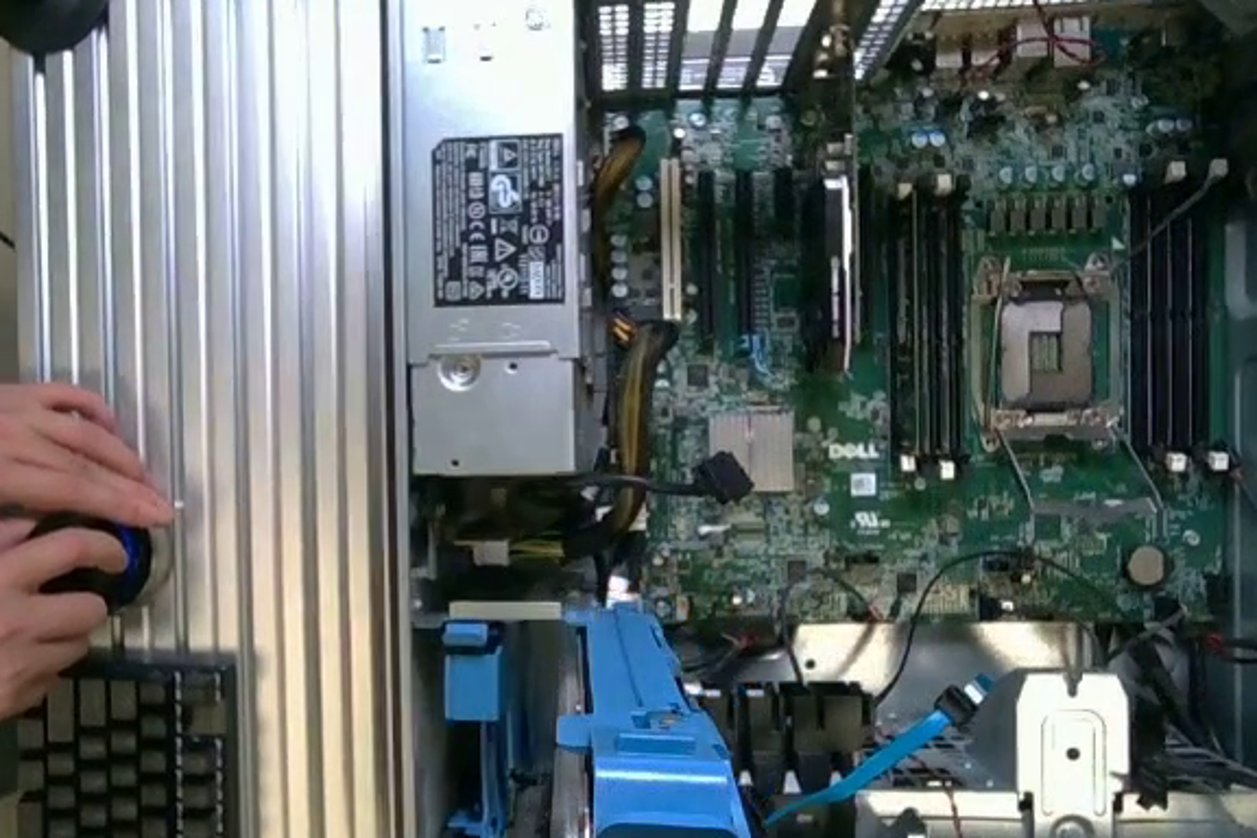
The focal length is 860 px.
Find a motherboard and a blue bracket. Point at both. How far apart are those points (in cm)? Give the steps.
Motherboard: pixel (1011, 393), depth ≈ 45.3 cm
Blue bracket: pixel (668, 806), depth ≈ 10.0 cm
Offset in the image plane ≈ 24.5 cm
Depth offset = 45.3 − 10.0 = 35.3 cm
Straight-line distance = √(offset in the image plane² + depth offset²) = √(24.5² + 35.3²) = 43.0 cm
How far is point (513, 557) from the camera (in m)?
0.40
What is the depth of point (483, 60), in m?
0.33
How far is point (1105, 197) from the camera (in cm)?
45.0
